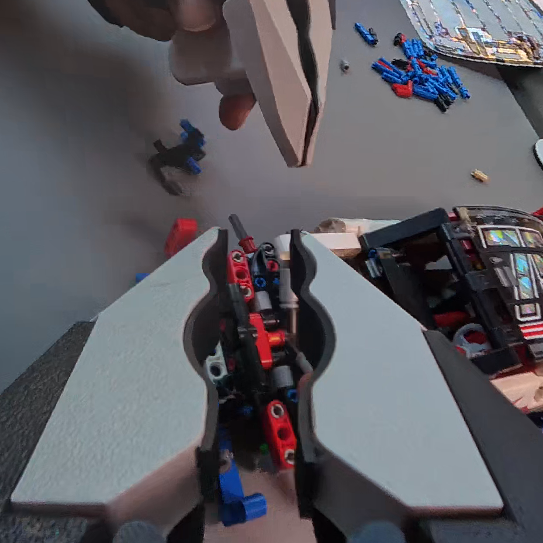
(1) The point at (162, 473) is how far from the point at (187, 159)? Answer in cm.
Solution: 19.7
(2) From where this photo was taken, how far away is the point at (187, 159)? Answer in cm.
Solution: 24.1
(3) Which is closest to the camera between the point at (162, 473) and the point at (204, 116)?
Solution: point at (162, 473)
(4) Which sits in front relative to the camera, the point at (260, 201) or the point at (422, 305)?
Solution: point at (422, 305)
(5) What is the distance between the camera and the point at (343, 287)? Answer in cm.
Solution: 10.6
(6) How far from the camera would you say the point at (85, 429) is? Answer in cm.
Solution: 7.2
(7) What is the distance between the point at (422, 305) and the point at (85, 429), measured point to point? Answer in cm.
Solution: 15.0
